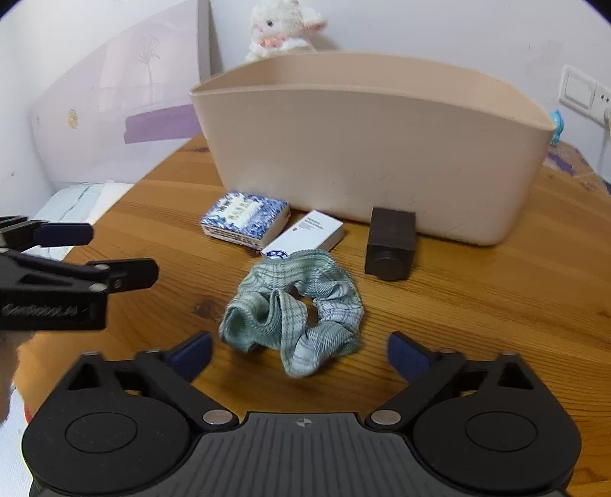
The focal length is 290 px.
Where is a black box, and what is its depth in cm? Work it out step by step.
Location: (391, 244)
Edges: (367, 242), (415, 248)
Apparent size = √((415 − 367)² + (248 − 242)²) = 48 px
Physical size ≈ 3.1 cm
Depth = focal length × physical size ÷ apparent size = 290 × 3.1 ÷ 48 = 18.7 cm
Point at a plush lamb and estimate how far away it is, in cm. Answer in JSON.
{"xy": [281, 25], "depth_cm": 37.2}
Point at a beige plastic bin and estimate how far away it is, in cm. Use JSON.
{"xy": [338, 133], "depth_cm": 16.6}
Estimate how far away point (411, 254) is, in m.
0.17
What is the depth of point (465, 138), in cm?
13.4
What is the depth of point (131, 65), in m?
0.54
